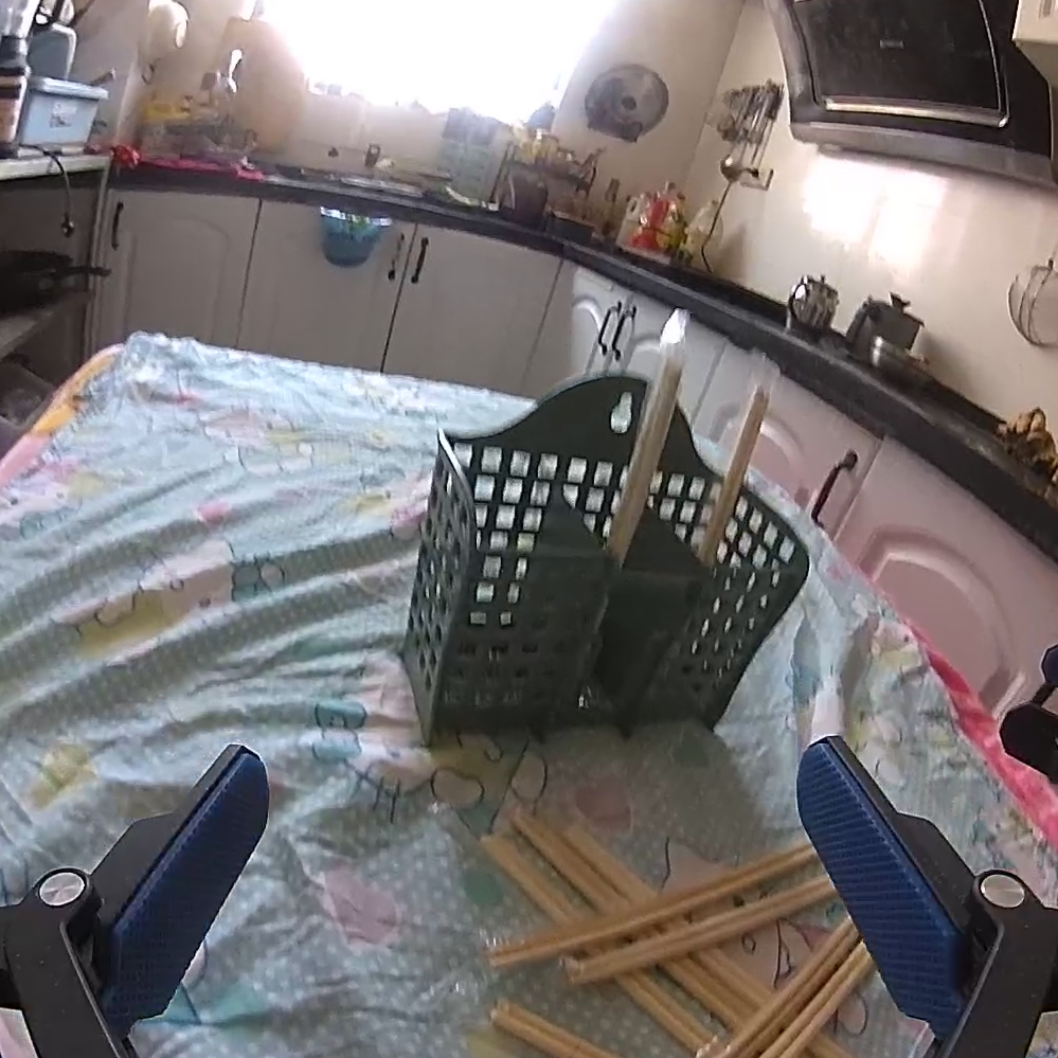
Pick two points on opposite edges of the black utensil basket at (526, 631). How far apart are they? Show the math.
Actual size ≈ 17.2 cm
Opposite edges: (593, 377), (610, 723)
Size in pixels = √((610 - 593)² + (723 - 377)²) = 346 px
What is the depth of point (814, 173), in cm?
146.1
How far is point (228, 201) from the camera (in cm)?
130.9
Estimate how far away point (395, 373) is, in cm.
171.9
